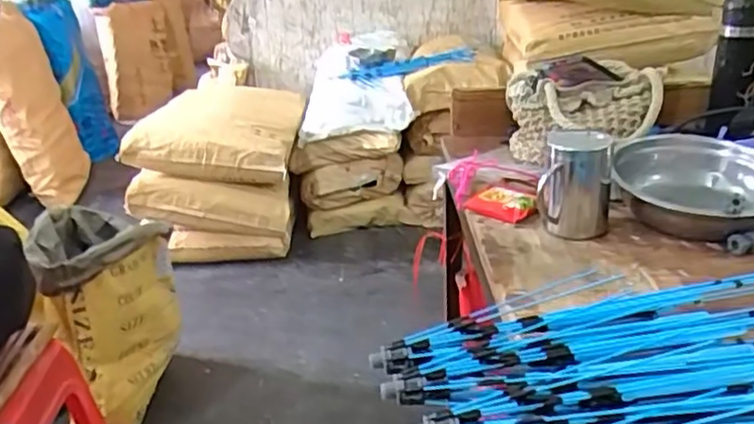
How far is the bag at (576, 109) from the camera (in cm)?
106.9
